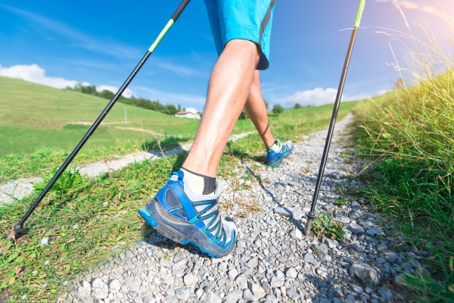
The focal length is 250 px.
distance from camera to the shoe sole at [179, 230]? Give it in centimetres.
70.2 centimetres
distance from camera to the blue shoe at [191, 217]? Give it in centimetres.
70.9 centimetres
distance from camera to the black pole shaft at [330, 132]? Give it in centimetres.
86.5 centimetres
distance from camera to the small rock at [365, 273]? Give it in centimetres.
62.5 centimetres
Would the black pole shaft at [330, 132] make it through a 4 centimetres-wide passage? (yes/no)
yes
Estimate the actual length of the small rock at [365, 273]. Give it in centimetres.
8.2 centimetres
